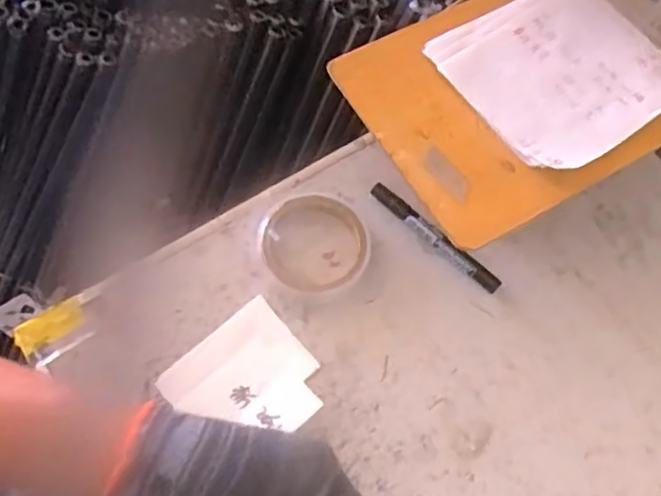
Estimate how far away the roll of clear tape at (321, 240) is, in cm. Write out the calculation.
Edge pixels: (258, 246), (370, 246)
Physical size ~ 9.7 cm
Size in the image = 370 - 258 = 112 px
Focal length ~ 660 px
Depth = focal length * physical size / size in the image = 660 * 9.7 / 112 = 57.2 cm
